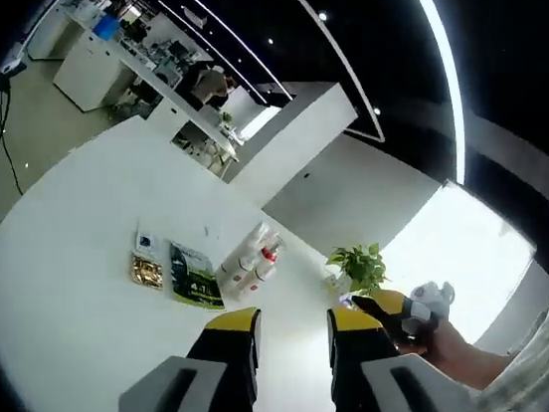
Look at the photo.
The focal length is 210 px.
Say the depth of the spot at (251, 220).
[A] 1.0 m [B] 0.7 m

A

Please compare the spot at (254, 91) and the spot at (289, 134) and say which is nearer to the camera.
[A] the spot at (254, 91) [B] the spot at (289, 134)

B

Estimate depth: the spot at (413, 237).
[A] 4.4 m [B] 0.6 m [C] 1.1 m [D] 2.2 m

D

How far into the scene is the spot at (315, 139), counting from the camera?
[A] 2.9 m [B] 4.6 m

A

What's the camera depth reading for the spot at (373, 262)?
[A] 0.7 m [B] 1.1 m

B

